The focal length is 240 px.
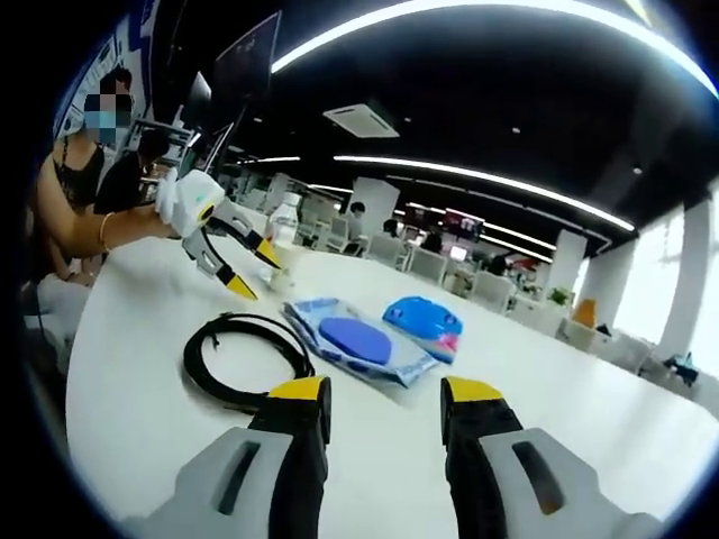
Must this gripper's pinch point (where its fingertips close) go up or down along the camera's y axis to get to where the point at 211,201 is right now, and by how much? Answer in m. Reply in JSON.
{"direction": "up", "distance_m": 0.135}

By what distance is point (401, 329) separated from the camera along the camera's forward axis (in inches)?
14.54

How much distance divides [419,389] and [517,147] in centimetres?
378.8

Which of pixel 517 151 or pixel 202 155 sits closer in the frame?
pixel 202 155

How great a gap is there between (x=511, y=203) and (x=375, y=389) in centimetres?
495.1

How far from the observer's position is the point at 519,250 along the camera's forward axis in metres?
4.300

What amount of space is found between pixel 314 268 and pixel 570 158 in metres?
3.782

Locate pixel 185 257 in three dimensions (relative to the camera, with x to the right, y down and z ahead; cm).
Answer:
(-40.1, -3.3, 37.0)

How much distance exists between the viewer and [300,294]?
17.00 inches

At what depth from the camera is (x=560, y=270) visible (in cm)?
388.7

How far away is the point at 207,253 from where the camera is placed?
25.4 cm

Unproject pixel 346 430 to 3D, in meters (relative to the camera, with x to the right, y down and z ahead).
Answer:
(-0.027, 0.127, 0.161)

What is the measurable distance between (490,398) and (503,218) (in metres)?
5.035

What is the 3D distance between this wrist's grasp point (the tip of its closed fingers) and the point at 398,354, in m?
0.174

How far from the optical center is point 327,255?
1.006 m

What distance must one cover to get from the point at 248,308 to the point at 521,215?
5.098 metres

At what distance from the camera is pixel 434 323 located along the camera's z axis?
1.245 feet

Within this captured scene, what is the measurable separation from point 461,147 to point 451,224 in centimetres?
148.1

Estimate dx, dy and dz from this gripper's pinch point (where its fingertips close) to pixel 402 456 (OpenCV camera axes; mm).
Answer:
(7, 89, 19)

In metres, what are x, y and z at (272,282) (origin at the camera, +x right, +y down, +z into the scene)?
(-0.191, 0.016, 0.393)

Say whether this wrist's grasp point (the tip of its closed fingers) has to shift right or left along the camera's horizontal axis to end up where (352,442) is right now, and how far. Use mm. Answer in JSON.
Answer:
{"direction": "left", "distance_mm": 33}

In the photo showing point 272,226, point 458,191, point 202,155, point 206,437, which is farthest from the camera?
point 458,191

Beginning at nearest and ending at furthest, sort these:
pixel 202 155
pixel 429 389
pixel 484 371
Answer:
pixel 429 389, pixel 484 371, pixel 202 155

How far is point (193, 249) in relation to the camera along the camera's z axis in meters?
0.240

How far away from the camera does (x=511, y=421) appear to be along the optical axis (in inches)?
2.54

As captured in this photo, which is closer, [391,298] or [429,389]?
[429,389]

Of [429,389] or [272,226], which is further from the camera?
[272,226]
